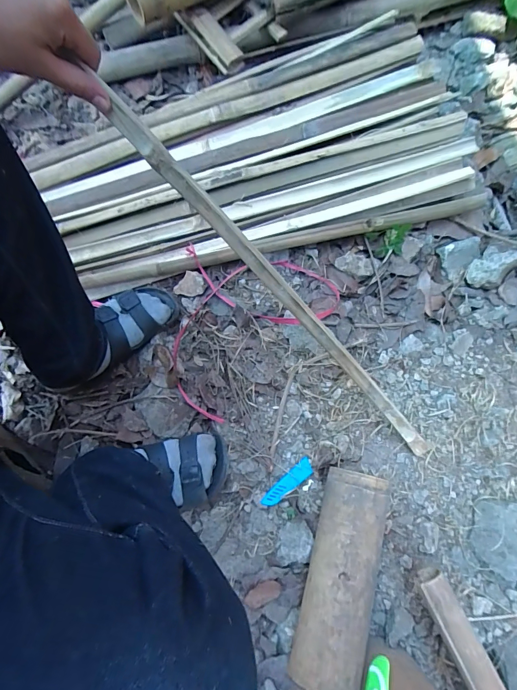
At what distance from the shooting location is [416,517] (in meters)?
0.576

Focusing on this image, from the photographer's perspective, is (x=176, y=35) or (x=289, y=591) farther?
(x=176, y=35)

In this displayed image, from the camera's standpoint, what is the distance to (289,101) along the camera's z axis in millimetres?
733

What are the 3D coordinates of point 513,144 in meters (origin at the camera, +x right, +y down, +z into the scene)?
(0.546, -0.428, 0.795)

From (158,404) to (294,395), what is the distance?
0.237 m

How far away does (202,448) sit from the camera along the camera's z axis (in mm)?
581

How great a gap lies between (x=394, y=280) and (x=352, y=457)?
34.6 cm

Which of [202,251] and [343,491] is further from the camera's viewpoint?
[202,251]

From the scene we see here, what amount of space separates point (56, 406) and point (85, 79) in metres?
0.508

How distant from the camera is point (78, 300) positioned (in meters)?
0.525

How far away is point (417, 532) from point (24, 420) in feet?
2.194

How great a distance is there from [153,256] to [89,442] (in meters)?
0.346

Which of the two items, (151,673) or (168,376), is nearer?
(151,673)

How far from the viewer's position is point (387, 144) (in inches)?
27.61

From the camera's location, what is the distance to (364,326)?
69.1 cm

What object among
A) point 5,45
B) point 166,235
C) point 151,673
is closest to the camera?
point 151,673

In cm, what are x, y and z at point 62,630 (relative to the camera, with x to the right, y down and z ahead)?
(-10.0, 14.6, 19.0)

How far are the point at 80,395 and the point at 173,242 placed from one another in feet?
1.057

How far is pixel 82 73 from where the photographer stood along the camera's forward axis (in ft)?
1.052

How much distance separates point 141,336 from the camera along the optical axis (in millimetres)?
641

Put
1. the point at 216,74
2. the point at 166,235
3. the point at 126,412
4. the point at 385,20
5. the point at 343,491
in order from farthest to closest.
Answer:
the point at 216,74, the point at 385,20, the point at 166,235, the point at 126,412, the point at 343,491

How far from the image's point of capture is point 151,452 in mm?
568

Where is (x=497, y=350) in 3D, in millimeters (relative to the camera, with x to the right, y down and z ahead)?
(439, 9, 681)
